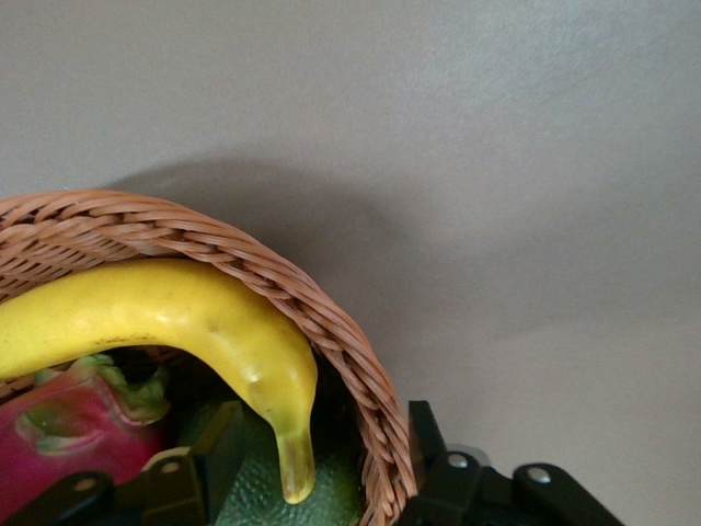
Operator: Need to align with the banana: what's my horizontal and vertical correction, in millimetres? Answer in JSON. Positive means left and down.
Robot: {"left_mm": 56, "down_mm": -44}
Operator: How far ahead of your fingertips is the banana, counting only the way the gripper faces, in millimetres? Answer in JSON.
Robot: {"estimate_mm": 6}
